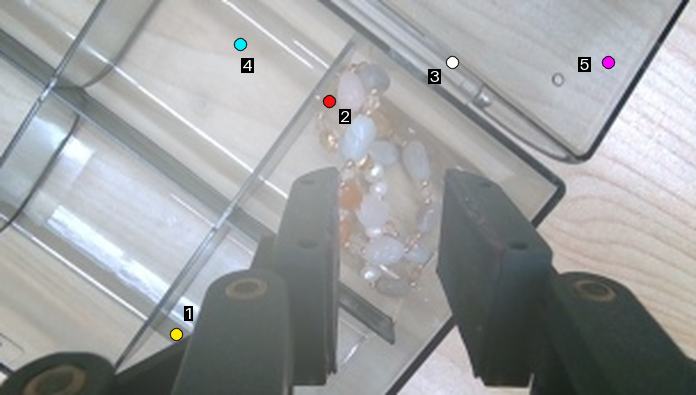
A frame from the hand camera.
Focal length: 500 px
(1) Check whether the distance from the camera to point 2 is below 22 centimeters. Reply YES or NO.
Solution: YES
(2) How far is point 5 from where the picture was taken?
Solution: 15.3 centimeters
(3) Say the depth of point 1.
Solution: 17.1 centimeters
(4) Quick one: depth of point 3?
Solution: 15.4 centimeters
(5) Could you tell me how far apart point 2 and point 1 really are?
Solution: 9.5 centimeters
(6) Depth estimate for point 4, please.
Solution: 15.4 centimeters
